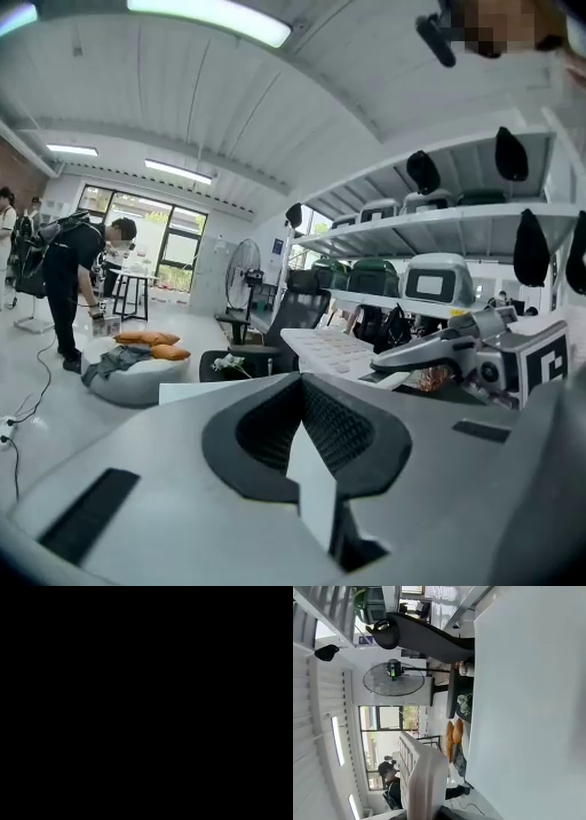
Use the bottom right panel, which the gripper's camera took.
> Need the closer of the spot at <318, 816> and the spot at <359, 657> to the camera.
The spot at <318, 816>
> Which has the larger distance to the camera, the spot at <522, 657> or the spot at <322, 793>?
The spot at <322, 793>
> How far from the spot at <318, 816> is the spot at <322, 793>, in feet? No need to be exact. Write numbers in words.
Two feet
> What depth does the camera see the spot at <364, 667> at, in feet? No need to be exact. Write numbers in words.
Fourteen feet
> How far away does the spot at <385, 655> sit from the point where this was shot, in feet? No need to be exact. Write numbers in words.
Fourteen feet
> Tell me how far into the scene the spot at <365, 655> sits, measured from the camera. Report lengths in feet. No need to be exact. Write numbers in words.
Fourteen feet
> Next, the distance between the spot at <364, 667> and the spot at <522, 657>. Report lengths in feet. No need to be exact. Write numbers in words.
Sixteen feet
